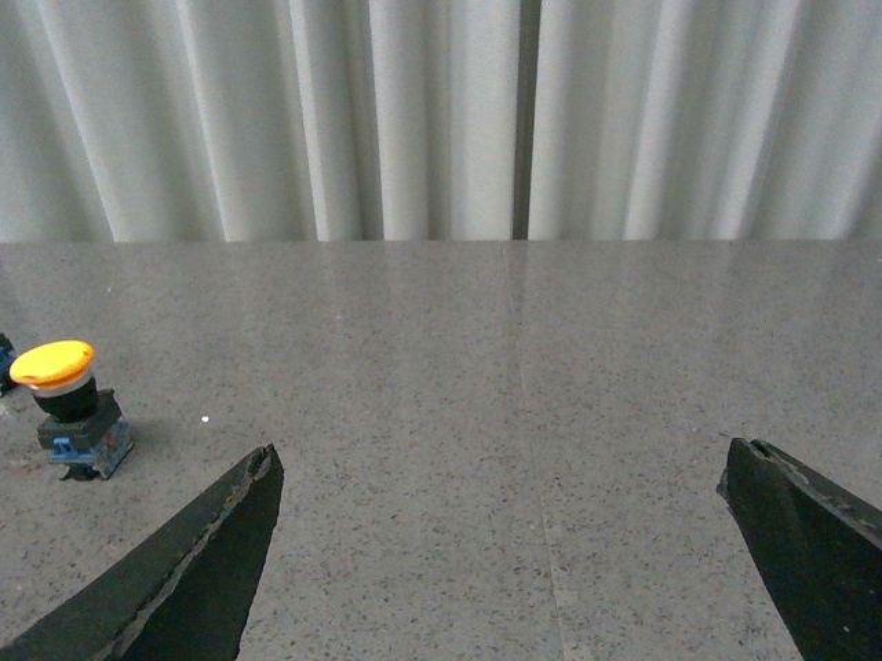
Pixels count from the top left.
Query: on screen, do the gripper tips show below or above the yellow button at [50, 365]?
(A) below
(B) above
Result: A
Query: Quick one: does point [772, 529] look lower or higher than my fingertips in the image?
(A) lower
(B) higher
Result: A
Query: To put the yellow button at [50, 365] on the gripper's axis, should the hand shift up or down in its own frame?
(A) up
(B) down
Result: B
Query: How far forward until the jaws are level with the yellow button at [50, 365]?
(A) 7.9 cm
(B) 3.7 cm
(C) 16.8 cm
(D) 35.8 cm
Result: C
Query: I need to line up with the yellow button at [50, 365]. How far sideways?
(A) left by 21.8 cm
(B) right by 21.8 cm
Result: A
